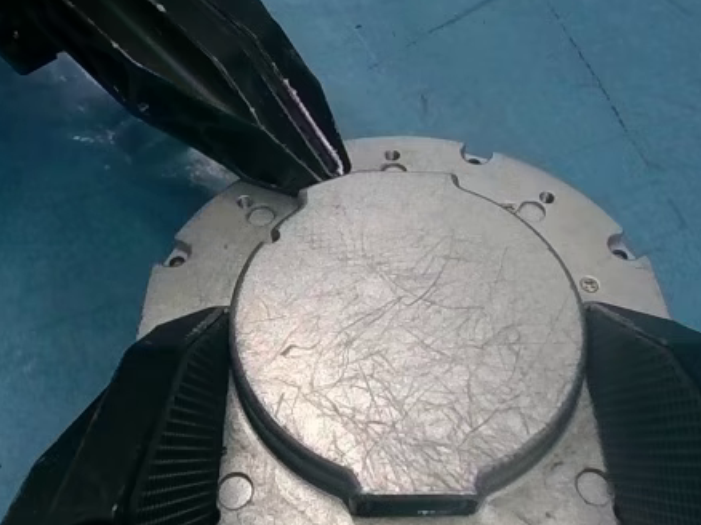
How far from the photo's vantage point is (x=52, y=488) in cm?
6.2

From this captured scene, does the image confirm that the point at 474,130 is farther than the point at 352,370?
Yes

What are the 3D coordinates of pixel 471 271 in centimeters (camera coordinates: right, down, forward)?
(2.0, 0.2, 10.3)

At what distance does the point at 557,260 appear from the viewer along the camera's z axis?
0.105 meters

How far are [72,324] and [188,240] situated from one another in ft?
0.157

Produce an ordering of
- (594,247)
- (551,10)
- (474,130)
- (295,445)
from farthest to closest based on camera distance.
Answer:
(551,10) > (474,130) > (594,247) > (295,445)

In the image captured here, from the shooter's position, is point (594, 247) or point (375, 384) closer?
point (375, 384)

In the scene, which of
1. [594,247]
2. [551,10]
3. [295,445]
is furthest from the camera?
[551,10]

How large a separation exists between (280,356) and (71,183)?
98 millimetres

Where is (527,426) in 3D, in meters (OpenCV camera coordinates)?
(0.025, 0.023, 0.088)

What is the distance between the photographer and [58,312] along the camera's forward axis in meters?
0.142

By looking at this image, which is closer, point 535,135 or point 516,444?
point 516,444

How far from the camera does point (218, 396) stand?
0.091 meters

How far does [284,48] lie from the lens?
11.6 cm

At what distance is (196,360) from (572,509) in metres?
0.055

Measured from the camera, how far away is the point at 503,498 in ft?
0.285

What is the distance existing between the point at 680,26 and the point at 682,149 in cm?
5.7

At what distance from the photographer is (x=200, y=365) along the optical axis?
8.5cm

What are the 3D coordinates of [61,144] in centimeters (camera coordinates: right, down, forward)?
(-7.9, -3.2, 16.8)

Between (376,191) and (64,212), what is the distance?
0.292 feet

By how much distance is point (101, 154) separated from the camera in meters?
0.167

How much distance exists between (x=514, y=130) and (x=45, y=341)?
134 millimetres

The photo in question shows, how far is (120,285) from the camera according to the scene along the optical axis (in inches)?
5.75
